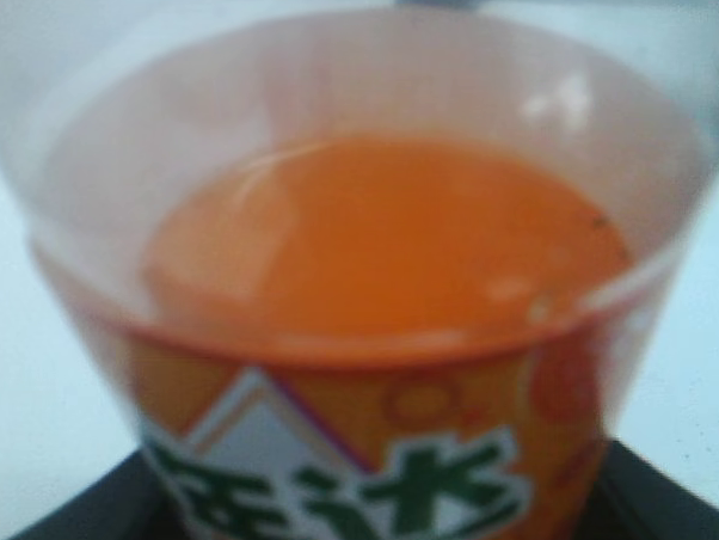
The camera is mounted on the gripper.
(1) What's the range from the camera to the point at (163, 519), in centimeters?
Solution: 8
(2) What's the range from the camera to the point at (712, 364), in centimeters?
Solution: 23
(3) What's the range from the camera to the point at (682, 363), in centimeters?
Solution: 23
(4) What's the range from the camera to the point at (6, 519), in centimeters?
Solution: 20
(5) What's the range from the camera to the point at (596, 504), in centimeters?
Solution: 8
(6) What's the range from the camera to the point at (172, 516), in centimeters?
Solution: 8
